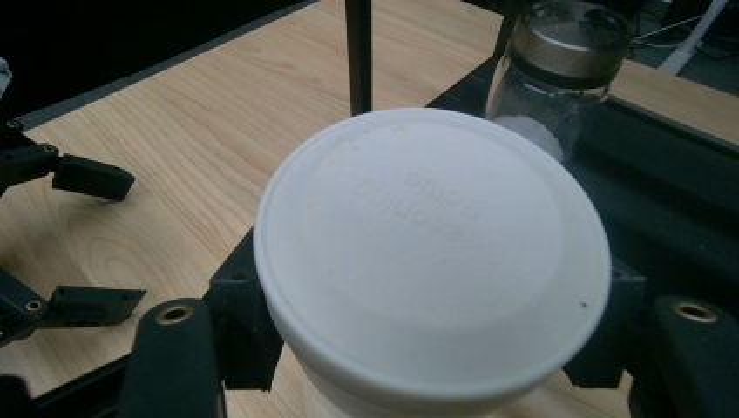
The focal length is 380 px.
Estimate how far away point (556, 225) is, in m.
0.069
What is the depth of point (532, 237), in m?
0.067
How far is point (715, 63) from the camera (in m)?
1.623
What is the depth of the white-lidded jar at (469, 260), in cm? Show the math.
Actual size ≈ 6.0 cm
Opposite edges: (257, 265), (610, 258)
Apparent size = √((610 - 257)² + (265 - 258)²) = 353 px
Depth = focal length × actual size / apparent size = 380 × 6.0 / 353 = 6.5 cm
